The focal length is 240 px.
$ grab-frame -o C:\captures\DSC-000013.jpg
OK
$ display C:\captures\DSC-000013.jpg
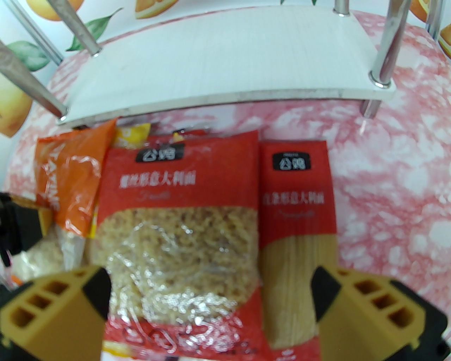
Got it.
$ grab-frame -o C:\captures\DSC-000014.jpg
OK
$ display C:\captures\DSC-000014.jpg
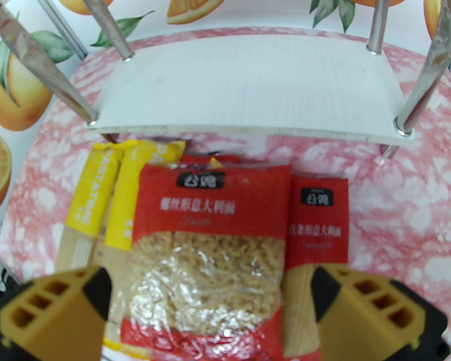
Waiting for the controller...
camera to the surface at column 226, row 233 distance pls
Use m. Approximately 0.212 meters.
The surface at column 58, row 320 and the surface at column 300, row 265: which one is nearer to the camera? That would be the surface at column 58, row 320.
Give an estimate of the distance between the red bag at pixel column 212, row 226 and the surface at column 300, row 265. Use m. It's about 0.103 meters.
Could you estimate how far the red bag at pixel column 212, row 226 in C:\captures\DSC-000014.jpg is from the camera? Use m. Somewhere near 0.217 meters.
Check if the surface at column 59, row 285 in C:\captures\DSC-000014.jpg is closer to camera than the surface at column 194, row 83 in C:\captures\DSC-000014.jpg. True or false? True
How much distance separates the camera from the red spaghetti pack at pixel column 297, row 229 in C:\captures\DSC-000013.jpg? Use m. The camera is 0.201 meters from the red spaghetti pack at pixel column 297, row 229 in C:\captures\DSC-000013.jpg.
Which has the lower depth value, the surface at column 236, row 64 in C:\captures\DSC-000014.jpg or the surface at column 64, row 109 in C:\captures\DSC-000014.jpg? The surface at column 236, row 64 in C:\captures\DSC-000014.jpg is in front.
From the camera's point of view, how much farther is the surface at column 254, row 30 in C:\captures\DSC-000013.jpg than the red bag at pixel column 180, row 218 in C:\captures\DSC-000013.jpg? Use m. That's about 0.085 meters.
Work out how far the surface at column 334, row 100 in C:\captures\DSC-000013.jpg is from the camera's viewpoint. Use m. Roughly 0.273 meters from the viewpoint.
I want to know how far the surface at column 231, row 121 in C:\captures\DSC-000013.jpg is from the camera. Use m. About 0.304 meters from the camera.
